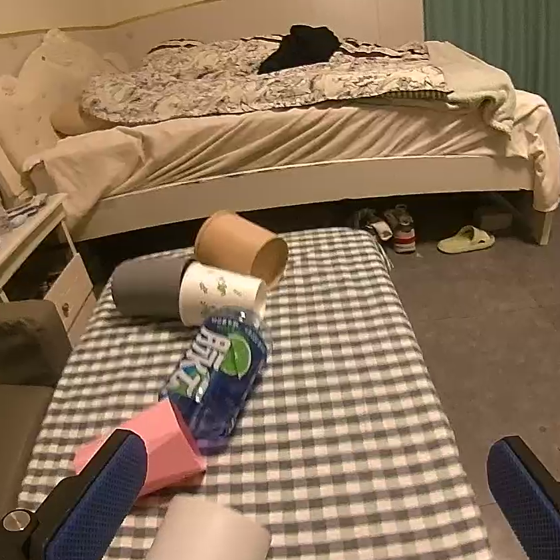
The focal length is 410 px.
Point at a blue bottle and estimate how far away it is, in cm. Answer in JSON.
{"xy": [210, 384], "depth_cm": 30.3}
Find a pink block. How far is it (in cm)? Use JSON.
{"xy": [173, 459], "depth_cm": 27.2}
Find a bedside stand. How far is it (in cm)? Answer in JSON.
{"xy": [36, 261], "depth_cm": 114.9}
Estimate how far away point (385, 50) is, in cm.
164.9
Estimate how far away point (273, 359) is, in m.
0.406
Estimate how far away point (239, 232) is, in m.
0.467
